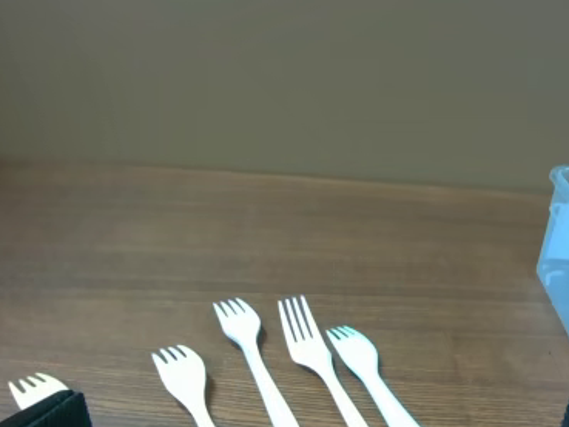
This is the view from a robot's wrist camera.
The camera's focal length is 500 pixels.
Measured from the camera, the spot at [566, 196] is 37.4 cm away.
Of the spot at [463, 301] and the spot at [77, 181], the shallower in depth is the spot at [463, 301].
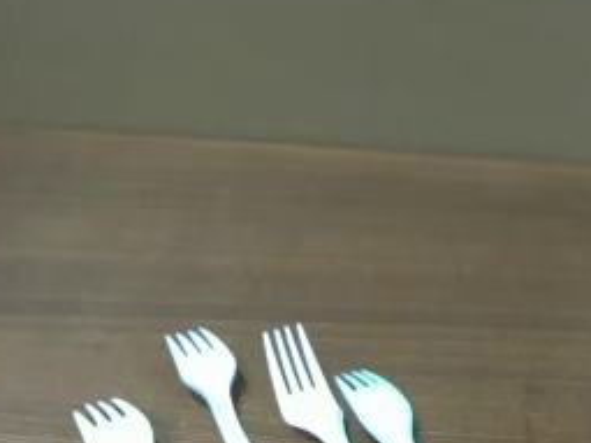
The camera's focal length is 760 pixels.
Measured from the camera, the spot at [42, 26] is 61.1 cm away.
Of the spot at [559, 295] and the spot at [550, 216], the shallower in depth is the spot at [559, 295].
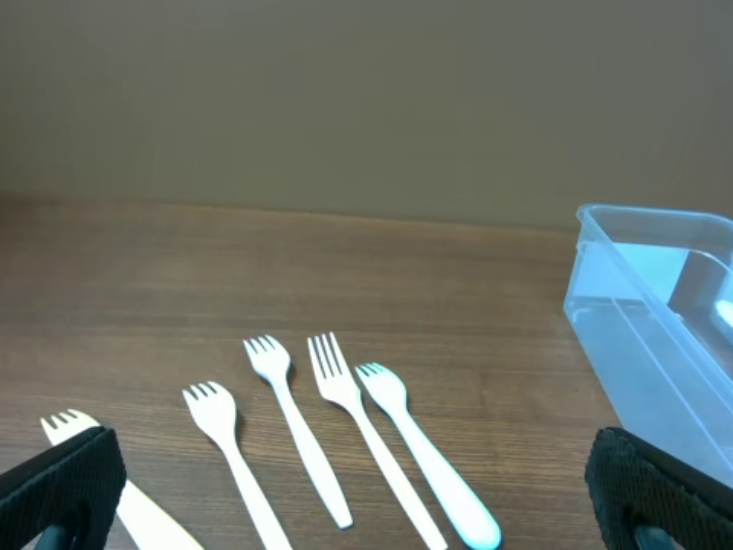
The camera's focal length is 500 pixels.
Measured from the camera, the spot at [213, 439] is 30.7 cm away.
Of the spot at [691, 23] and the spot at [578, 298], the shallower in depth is the spot at [578, 298].
